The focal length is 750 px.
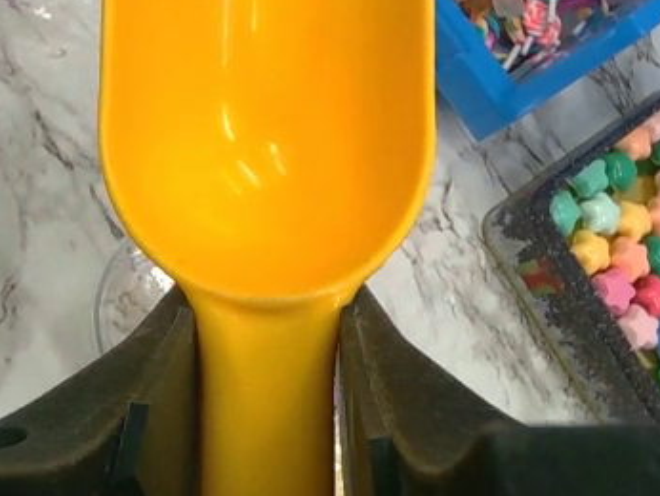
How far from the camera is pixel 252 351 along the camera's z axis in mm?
117

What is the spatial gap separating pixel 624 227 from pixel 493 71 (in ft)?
0.41

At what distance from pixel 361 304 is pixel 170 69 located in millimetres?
55

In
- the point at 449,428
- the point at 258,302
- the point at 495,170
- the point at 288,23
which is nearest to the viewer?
the point at 449,428

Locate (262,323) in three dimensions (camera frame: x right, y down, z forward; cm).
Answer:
(-1.1, 1.2, 11.8)

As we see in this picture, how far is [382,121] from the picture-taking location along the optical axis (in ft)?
0.43

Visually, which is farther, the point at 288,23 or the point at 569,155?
the point at 569,155

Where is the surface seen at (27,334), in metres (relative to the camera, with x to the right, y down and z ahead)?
(-0.126, 0.036, 0.310)

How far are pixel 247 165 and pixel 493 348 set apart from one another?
27.2 centimetres

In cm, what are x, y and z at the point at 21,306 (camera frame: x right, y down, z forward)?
(-12.9, 2.4, 31.1)

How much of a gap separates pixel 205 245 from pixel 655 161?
0.37 meters

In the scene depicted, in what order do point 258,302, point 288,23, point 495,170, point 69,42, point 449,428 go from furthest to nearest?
point 495,170
point 69,42
point 288,23
point 258,302
point 449,428

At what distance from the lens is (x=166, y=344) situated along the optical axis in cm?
10.5

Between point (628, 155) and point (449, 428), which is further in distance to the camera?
point (628, 155)

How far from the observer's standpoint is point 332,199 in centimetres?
13.3

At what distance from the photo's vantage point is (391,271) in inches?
14.63

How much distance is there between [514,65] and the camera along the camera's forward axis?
15.17 inches

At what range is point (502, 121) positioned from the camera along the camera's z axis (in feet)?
1.14

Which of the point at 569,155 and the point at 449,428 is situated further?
the point at 569,155

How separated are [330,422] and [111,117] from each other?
0.06 m

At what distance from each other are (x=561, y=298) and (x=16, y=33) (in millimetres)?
283

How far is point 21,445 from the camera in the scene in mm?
70

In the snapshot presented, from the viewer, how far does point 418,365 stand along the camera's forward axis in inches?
3.88
